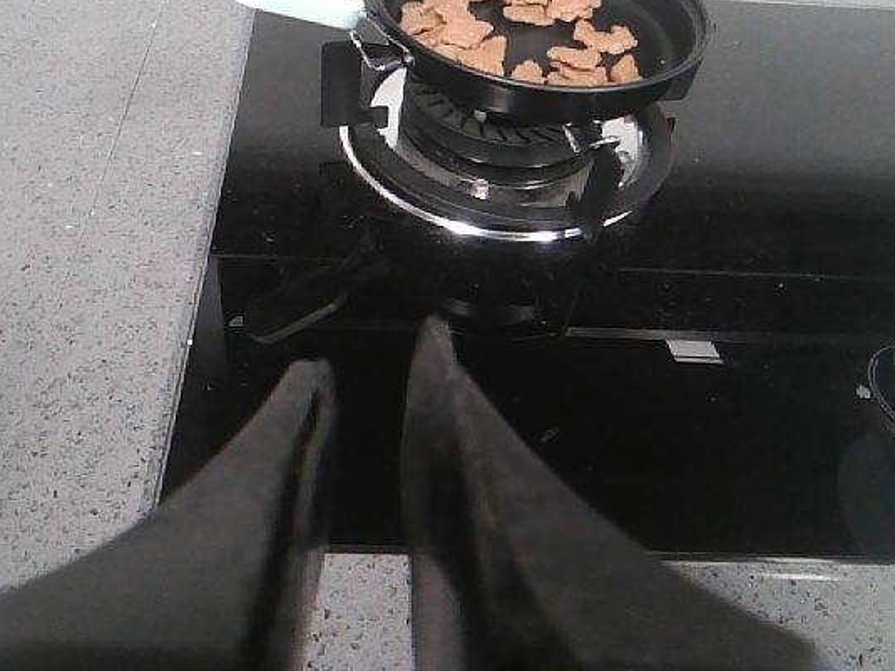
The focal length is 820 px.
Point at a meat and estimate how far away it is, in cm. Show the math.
Location: (616, 42)
Endpoints: (575, 34), (636, 42)
Size in pixels = sqrt((636 - 575)**2 + (42 - 34)**2) = 62 px
True size ~ 3.2 cm
Depth = focal length * true size / size in pixels = 820 * 3.2 / 62 = 42.3 cm
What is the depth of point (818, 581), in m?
0.292
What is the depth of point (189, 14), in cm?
53.8
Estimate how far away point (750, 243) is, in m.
0.411
